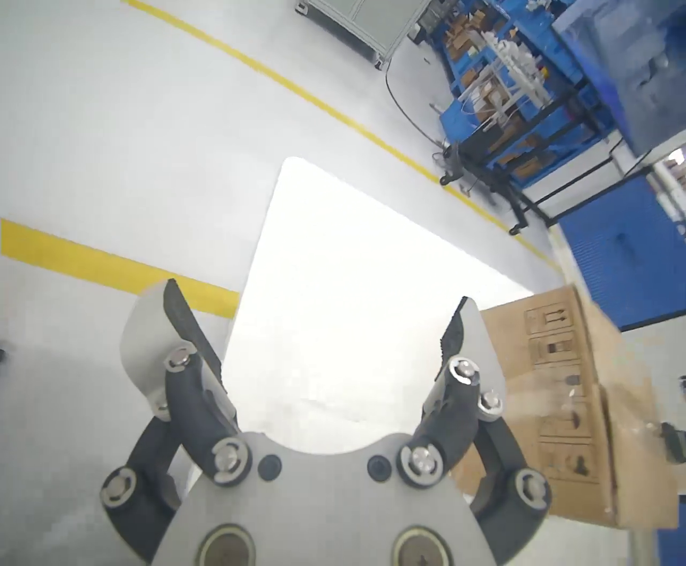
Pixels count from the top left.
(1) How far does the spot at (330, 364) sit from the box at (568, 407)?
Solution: about 23.9 centimeters
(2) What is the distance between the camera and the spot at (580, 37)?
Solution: about 126.7 centimeters
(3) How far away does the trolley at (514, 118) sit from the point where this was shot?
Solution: about 220.5 centimeters
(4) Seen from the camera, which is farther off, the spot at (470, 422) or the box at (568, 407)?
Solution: the box at (568, 407)
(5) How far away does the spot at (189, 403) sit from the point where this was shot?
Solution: about 6.8 centimeters
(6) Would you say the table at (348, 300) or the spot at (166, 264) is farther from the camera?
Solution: the spot at (166, 264)
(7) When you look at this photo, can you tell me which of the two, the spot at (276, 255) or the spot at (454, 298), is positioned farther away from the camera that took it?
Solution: the spot at (454, 298)
